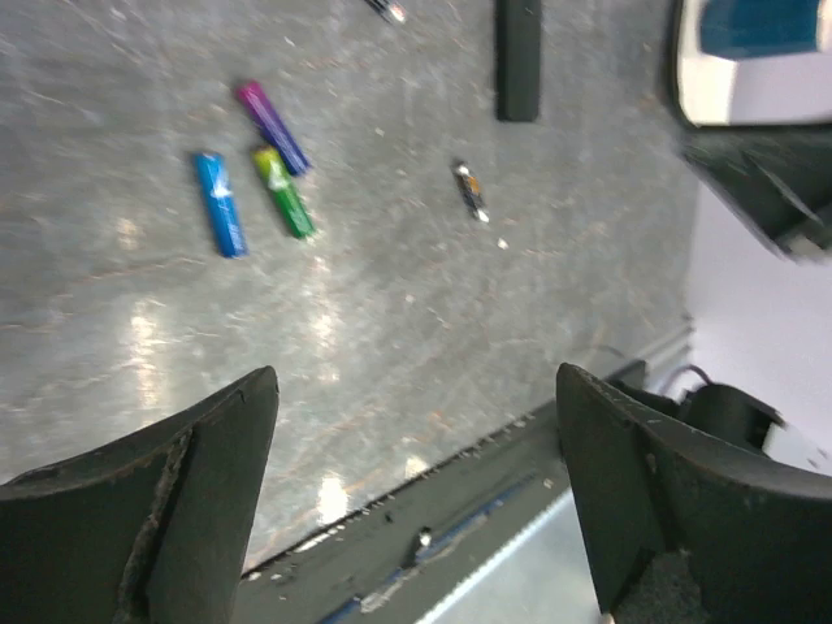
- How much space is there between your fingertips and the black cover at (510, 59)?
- About 0.261 m.
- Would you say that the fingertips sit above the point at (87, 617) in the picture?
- Yes.
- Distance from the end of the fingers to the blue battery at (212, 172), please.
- About 0.122 m.
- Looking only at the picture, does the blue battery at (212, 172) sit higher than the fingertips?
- Yes.
